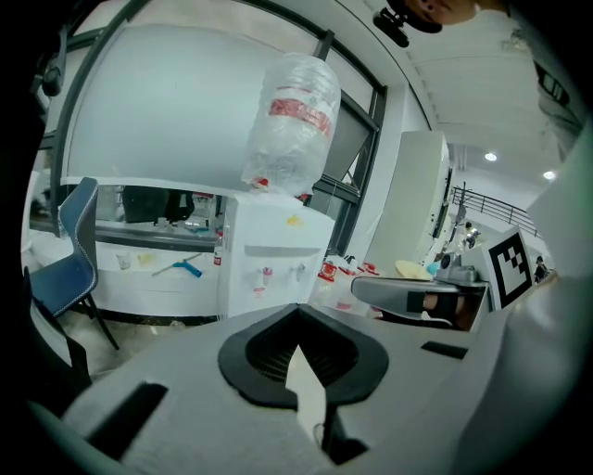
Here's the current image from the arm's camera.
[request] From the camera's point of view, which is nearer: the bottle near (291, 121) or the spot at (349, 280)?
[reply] bottle near (291, 121)
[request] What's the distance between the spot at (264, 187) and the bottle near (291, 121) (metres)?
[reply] 0.187
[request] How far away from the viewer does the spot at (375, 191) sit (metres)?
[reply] 1.281
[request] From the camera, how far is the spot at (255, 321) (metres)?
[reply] 0.075
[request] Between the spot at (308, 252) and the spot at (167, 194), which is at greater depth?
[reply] spot at (167, 194)
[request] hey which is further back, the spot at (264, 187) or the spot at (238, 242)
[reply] spot at (264, 187)
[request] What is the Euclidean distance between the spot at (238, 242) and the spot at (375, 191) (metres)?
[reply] 1.438
